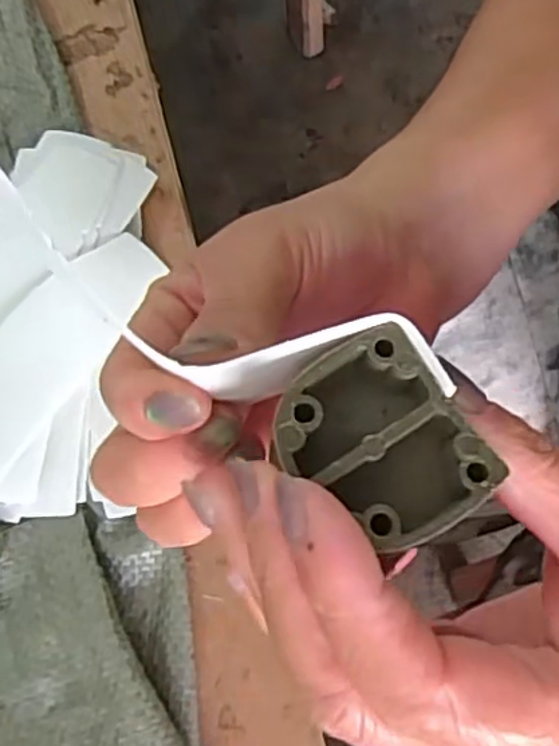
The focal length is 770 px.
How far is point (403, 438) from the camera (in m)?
0.158
